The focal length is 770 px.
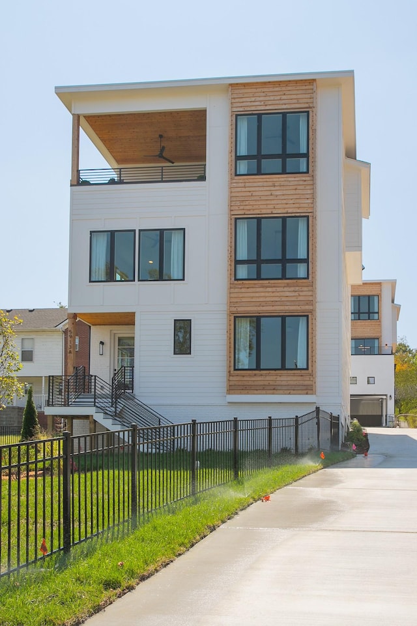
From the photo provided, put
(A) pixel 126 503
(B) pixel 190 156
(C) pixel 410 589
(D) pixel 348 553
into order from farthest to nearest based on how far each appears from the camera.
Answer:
(B) pixel 190 156 → (A) pixel 126 503 → (D) pixel 348 553 → (C) pixel 410 589

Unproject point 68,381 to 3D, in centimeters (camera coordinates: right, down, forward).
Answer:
(-444, 216, 2447)

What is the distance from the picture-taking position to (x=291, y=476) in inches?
580

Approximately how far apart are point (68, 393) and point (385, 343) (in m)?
40.1

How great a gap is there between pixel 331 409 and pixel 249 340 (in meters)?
3.48

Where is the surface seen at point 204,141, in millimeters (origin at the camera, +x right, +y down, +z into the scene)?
(-138, -6597, 29625)

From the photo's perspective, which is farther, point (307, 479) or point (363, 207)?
point (363, 207)

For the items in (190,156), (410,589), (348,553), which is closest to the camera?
(410,589)

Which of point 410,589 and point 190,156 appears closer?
point 410,589

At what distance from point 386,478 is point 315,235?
36.1 ft

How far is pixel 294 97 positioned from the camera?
25.4m

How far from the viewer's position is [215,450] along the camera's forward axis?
12914 mm

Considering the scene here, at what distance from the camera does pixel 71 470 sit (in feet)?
25.7

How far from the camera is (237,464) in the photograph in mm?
13727

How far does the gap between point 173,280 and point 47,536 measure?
16920 mm

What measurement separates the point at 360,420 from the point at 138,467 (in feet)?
158

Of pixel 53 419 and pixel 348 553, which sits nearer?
pixel 348 553

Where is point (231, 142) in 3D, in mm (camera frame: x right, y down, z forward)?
(773, -5694, 25766)

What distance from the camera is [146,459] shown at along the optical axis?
10086mm

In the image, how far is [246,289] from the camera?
82.4ft

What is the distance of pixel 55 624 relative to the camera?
220 inches

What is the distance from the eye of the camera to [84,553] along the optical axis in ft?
24.8

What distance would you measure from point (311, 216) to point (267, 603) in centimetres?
1967
